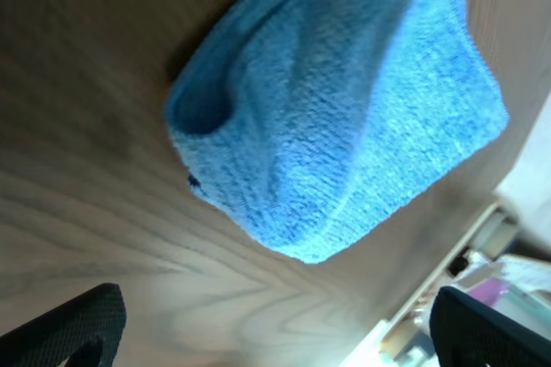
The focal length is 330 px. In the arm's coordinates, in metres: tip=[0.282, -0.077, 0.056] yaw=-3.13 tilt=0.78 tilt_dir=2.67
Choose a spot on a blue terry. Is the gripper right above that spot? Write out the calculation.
Blue terry: at (336, 102)
Going straight down, the gripper lands at: (158, 175)
Offset right in the image ≈ 0.056 m
Offset up in the image ≈ 0.028 m
Image right, in the arm's axes = (cos(yaw), sin(yaw)) = (cos(-3.13), sin(-3.13)) = (-1.000, -0.012)
Image up, in the arm's axes = (-sin(yaw), cos(yaw)) = (0.012, -1.000)
Move = offset right × image right + offset up × image up = 0.056 × (-1.000, -0.012) + 0.028 × (0.012, -1.000) = (-0.056, -0.029) m
Target = tip + move = (0.282, -0.077) + (-0.056, -0.029) = (0.226, -0.106) m
Length of the move = √((-0.056)² + (-0.029)²) = 0.063 m
Lined up (within 0.02 m)? 0.063 ≥ 0.02, so no
